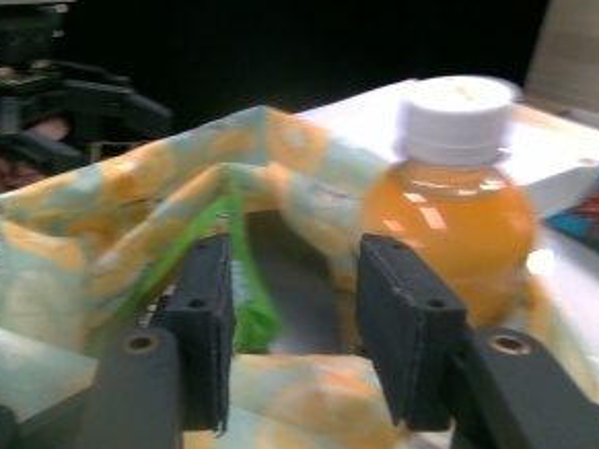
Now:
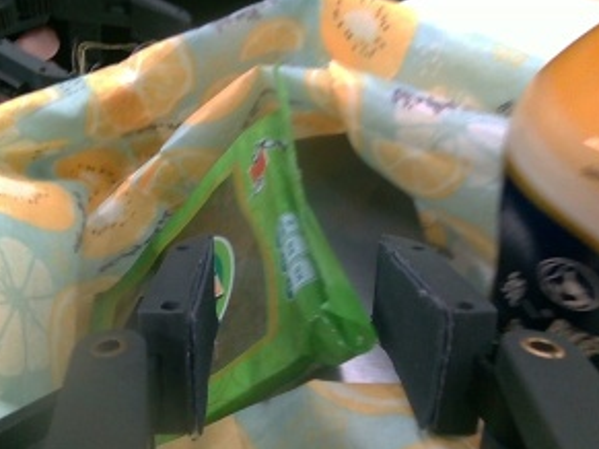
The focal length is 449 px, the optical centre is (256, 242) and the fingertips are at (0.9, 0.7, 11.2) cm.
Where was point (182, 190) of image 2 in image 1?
[162, 247]
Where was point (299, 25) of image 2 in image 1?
[252, 133]
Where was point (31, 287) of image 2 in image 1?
[59, 306]
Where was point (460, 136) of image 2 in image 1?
[351, 217]
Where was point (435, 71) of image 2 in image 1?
[338, 172]
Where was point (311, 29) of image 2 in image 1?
[260, 136]
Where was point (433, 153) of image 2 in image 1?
[335, 227]
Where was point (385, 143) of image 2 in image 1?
[306, 219]
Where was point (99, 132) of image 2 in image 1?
[104, 203]
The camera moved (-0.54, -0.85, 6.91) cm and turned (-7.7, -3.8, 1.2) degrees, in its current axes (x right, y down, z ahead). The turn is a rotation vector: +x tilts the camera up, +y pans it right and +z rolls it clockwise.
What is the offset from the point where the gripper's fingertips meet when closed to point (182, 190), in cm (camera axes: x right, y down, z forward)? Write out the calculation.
Match in image 1: (162, 247)
Lens distortion: small, but the shift is too small to rely on once the turn is undone
Estimated depth ≈ 19.5 cm
Right of the camera = (x - centre x) × depth / focal length = (182 - 256) × 19.5 / 449 = -3.2 cm
Down from the camera = (y - centre y) × depth / focal length = (190 - 242) × 19.5 / 449 = -2.3 cm
Offset = (right, down, depth) - fingertips = (-3.2, -2.3, 19.5) - (0.9, 0.7, 11.2) = (-4.1, -3.0, 8.3) cm
Between the fingers? no
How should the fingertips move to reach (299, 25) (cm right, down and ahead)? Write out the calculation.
Match in image 1: (252, 133)
Lens distortion: small
Without the rotation = (252, 133) rotated by (7.7, 3.8, -1.2) degrees = (279, 66)
Shift in y = 66 - 25 = 41 px
Pixels from centre = 66 - 242 = -176 px
Depth = (focal length × move down - pixels from centre × move ahead) / shift = (449 × (-0.85) - (-176) × 6.91) / 41 = (-381.65 - (-1216.16)) / 41 = 834.51 / 41 = 20.4 cm
Right of the camera = (x - centre x) × depth / focal length = (299 - 256) × 20.4 / 449 = 2.0 cm
Down from the camera = (y - centre y) × depth / focal length = (25 - 242) × 20.4 / 449 = -9.9 cm
Offset = (right, down, depth) - fingertips = (2.0, -9.9, 20.4) - (0.9, 0.7, 11.2) = (1.1, -10.6, 9.2) cm
Between the fingers? no
